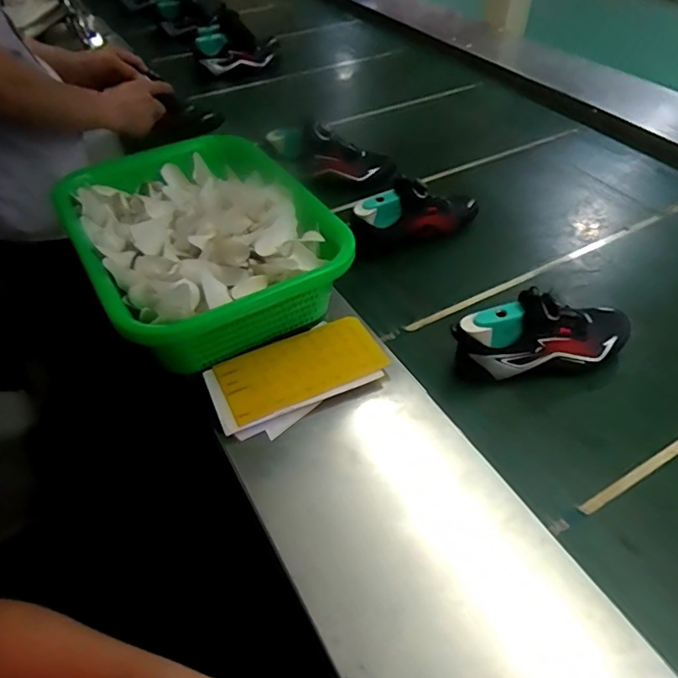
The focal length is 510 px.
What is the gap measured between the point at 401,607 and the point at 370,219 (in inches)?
21.31

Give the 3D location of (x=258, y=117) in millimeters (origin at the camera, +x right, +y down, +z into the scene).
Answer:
(-198, -546, 1283)

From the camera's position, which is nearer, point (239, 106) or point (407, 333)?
point (407, 333)

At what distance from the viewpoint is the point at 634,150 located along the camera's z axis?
1068 millimetres

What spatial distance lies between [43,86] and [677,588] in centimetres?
96.6

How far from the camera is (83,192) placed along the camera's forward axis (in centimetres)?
66.7

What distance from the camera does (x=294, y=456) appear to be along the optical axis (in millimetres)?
547

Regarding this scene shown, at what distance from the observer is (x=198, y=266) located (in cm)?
60.6

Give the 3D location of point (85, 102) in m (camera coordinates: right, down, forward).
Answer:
(-0.408, -0.379, 0.835)

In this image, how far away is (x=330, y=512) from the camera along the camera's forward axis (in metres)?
0.506

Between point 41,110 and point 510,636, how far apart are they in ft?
3.000

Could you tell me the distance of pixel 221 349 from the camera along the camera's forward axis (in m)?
0.604

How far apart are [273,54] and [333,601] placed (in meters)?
1.442

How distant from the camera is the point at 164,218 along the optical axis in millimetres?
659

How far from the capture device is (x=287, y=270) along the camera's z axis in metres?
0.607

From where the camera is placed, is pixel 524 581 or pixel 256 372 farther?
pixel 256 372

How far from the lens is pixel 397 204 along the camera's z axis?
79.2 centimetres

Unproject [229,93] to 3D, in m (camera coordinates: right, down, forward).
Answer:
(-0.276, -0.618, 1.310)

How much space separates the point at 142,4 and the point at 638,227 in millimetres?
1784

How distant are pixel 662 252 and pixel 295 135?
25.72 inches

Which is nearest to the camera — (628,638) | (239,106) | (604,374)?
(628,638)

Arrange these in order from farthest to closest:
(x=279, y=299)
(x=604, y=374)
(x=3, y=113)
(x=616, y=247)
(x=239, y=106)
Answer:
(x=239, y=106)
(x=616, y=247)
(x=3, y=113)
(x=604, y=374)
(x=279, y=299)

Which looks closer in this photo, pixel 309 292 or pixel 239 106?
pixel 309 292
